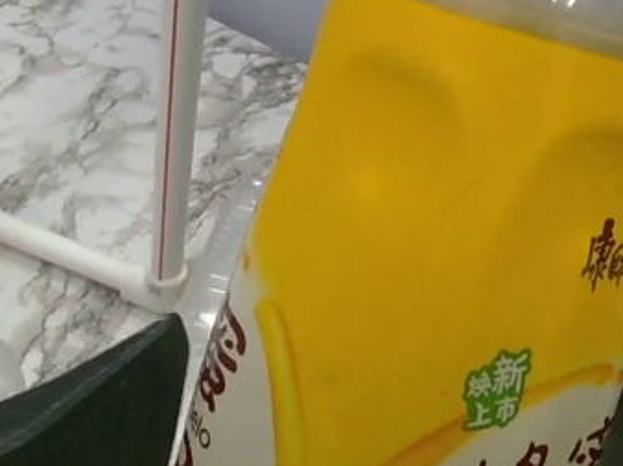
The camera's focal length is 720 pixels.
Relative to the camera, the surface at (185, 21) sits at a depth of 16.8 in.
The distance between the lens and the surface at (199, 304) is 22.5 in.
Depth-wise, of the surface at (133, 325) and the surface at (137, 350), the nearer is the surface at (137, 350).
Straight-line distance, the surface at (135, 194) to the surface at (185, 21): 12.8 in.
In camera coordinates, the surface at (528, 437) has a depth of 3.2 in.
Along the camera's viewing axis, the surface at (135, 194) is 28.6 in out.
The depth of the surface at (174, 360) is 5.7 in.
